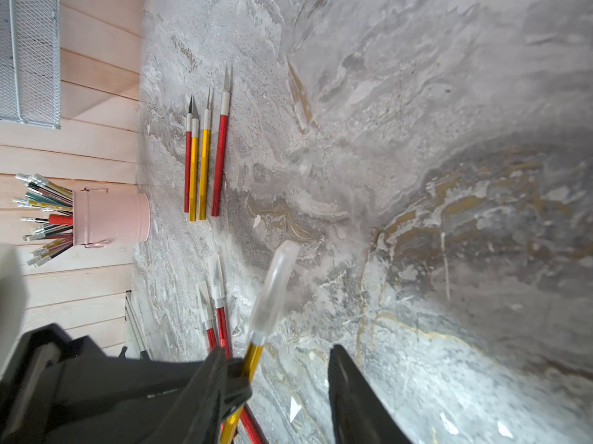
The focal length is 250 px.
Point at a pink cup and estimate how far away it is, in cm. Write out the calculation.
Position in the image: (112, 216)
Edges: (111, 192), (111, 242)
Apparent size = 242 − 192 = 50 px
Physical size ≈ 8.6 cm
Depth = focal length × physical size / apparent size = 250 × 8.6 / 50 = 43.0 cm
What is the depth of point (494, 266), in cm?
9.4
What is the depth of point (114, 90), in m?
0.539
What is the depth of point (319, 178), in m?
0.159
